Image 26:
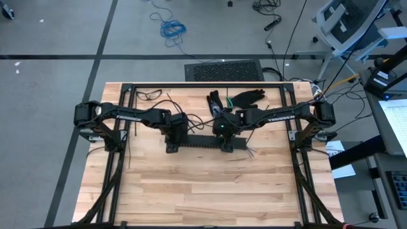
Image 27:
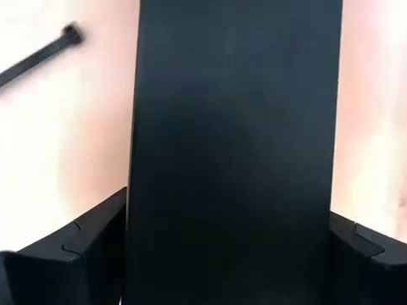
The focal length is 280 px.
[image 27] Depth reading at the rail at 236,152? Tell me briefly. About 6.9 centimetres from the camera.
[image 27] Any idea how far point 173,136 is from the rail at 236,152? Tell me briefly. About 1.6 centimetres, straight-line.
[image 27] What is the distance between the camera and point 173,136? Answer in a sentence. It's 6.6 centimetres away.
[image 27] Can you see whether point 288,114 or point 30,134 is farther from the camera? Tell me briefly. Farther: point 30,134
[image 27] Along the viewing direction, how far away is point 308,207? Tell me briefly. 7.1 centimetres from the camera.
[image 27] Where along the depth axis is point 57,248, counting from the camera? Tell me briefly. 5.8 centimetres, roughly.
